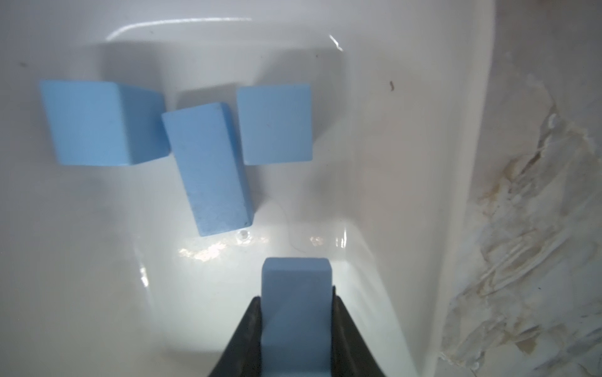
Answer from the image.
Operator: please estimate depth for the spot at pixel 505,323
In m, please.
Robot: 0.172 m
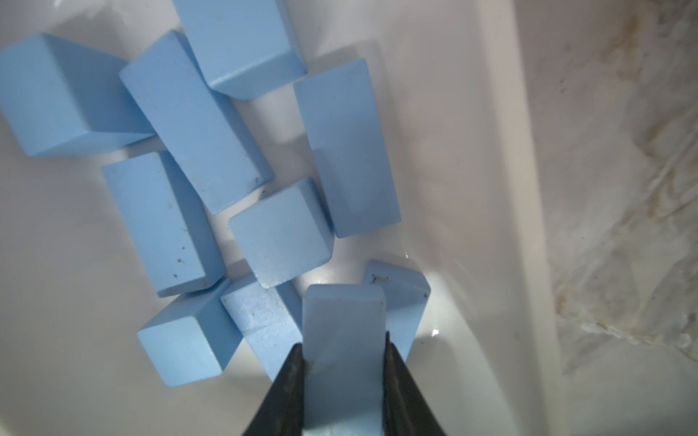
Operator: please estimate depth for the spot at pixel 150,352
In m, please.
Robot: 0.106 m
